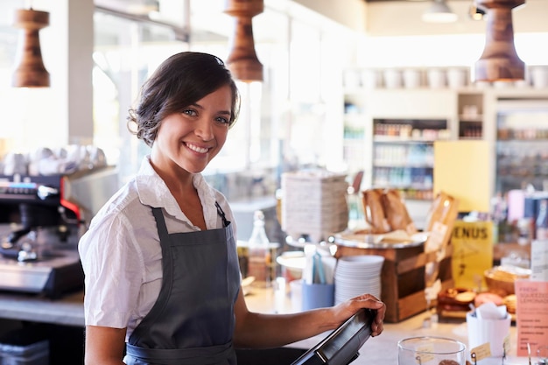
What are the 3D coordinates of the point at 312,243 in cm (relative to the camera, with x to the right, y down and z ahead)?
(17, 27, 327)

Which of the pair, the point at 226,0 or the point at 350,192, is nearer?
the point at 226,0

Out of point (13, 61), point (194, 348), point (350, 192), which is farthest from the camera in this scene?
point (13, 61)

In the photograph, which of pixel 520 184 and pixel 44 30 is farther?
pixel 520 184

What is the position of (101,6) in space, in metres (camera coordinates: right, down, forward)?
(-1.29, -1.32, 5.59)

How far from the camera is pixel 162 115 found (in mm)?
1837

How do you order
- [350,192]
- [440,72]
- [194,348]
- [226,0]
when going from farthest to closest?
[440,72] → [350,192] → [226,0] → [194,348]

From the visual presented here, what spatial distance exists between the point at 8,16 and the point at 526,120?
274 inches

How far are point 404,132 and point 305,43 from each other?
6.11 ft

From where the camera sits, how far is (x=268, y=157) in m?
9.45

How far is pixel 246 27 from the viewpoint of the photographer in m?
3.18

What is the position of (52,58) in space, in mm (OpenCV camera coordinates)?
(-1397, -782, 4699)

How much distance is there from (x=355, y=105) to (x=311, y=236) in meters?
7.75

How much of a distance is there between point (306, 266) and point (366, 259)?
9.5 inches

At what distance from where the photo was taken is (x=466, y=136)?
10125 mm

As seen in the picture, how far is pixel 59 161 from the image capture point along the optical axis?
3387 millimetres

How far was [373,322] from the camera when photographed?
6.51 feet

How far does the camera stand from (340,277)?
2.86 metres

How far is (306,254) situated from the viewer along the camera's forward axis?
3031mm

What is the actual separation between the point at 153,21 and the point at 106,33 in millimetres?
441

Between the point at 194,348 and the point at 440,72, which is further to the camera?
the point at 440,72

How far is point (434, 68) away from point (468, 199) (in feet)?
21.1

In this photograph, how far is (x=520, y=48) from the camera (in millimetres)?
10055
